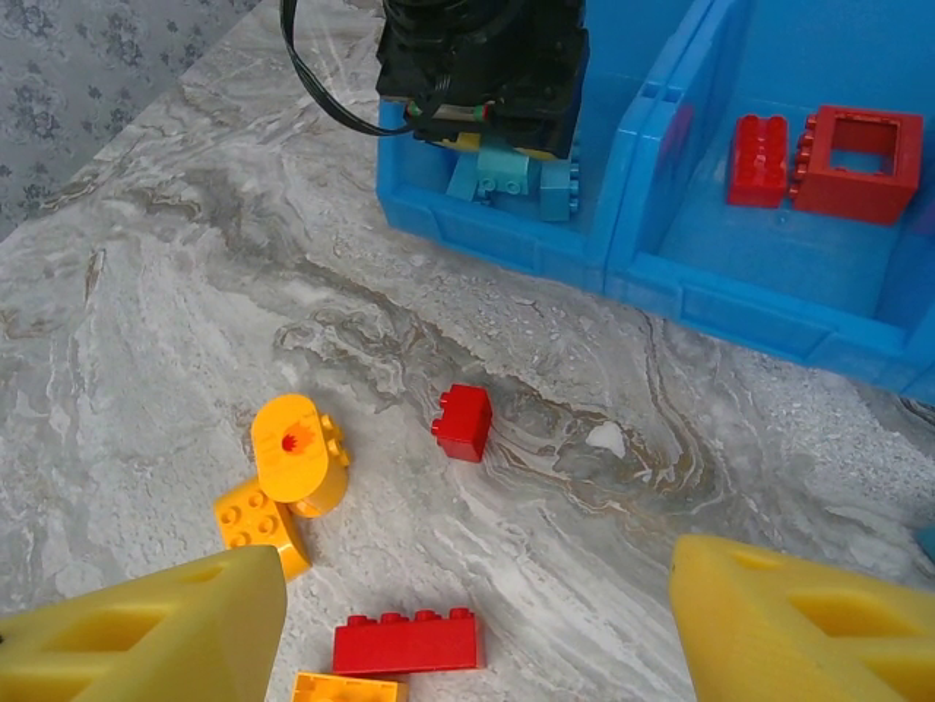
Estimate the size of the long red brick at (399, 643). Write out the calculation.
True size ≈ 6.6 cm
Edges: (333, 648), (481, 637)
Size in the image = √((481 − 333)² + (648 − 637)²) = 148 px
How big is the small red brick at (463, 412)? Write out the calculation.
True size ≈ 4.0 cm
Edges: (455, 458), (468, 386)
Size in the image = √((468 − 455)² + (458 − 386)²) = 73 px
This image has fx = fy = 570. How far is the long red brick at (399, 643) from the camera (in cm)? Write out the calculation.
Depth = focal length × true size ÷ size in the image = 570 × 6.6 ÷ 148 = 25.4 cm
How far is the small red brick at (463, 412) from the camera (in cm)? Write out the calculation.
Depth = focal length × true size ÷ size in the image = 570 × 4.0 ÷ 73 = 31.2 cm
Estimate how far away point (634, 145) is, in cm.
27.1
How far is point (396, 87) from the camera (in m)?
0.274
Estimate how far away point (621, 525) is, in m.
0.287
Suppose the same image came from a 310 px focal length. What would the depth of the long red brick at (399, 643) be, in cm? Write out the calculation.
Depth = focal length × true size ÷ size in the image = 310 × 6.6 ÷ 148 = 13.8 cm
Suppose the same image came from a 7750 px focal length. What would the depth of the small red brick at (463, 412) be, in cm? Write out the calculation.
Depth = focal length × true size ÷ size in the image = 7750 × 4.0 ÷ 73 = 424.7 cm
